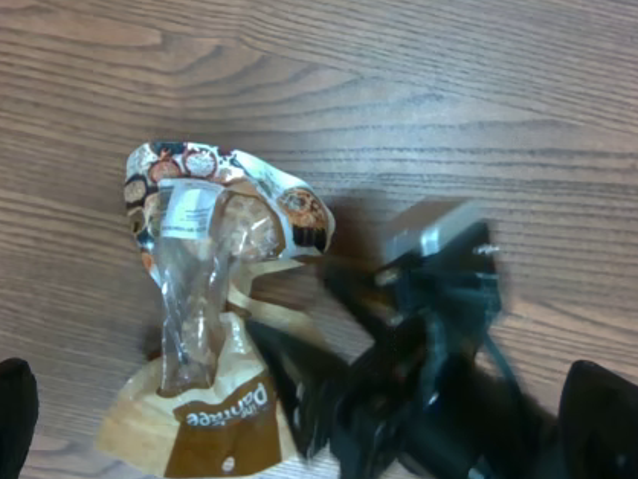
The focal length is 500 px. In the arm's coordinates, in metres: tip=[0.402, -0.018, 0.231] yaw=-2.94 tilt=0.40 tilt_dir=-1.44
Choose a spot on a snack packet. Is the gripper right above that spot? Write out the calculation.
Snack packet: at (266, 220)
Where the gripper would land: (278, 249)
Offset right in the image ≈ -0.008 m
Offset up in the image ≈ 0.018 m
Image right, in the arm's axes = (cos(yaw), sin(yaw)) = (cos(-2.94), sin(-2.94)) = (-0.980, -0.200)
Image up, in the arm's axes = (-sin(yaw), cos(yaw)) = (0.200, -0.980)
Move = offset right × image right + offset up × image up = -0.008 × (-0.980, -0.200) + 0.018 × (0.200, -0.980) = (0.011, -0.016) m
New position = tip + move = (0.402, -0.018) + (0.011, -0.016) = (0.413, -0.034) m
Length of the move = √(0.011² + (-0.016)²) = 0.019 m
Lined up (within 0.02 m)? 0.019 < 0.02, so yes
